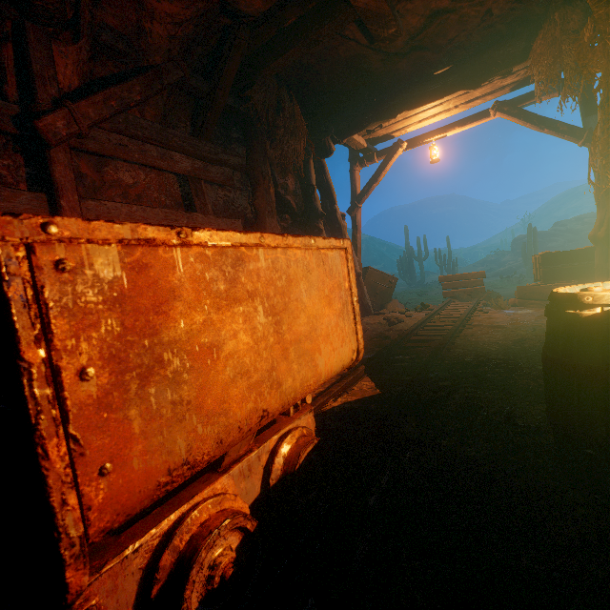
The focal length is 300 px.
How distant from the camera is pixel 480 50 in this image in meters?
4.53

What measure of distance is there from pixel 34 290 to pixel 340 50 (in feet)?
16.8

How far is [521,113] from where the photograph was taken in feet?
20.1

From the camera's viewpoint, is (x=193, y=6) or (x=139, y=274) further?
(x=193, y=6)

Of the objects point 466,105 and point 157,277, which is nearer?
point 157,277

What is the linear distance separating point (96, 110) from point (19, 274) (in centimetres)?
297

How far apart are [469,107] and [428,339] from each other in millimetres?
5434

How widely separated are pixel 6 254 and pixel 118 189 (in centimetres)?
351

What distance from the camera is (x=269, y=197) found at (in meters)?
4.59

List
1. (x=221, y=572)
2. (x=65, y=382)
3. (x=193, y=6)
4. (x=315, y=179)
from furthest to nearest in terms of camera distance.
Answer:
(x=315, y=179), (x=193, y=6), (x=221, y=572), (x=65, y=382)

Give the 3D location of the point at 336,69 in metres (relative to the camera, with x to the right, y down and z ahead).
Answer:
(0.48, -3.51, 4.54)

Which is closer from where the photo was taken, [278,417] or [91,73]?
[278,417]

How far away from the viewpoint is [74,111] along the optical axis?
2514 millimetres

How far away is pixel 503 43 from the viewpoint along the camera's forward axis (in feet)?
14.2

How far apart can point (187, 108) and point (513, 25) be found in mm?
4527

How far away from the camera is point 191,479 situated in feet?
4.38

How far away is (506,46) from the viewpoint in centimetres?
431

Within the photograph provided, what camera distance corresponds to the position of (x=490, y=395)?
8.38 feet

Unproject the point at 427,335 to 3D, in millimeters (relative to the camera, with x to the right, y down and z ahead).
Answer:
(2114, 518, 5266)

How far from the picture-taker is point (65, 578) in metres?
0.62

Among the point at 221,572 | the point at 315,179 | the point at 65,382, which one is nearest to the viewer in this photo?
the point at 65,382

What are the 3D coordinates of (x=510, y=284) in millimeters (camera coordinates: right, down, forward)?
(11448, -1142, 17000)

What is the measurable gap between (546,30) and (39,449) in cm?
587
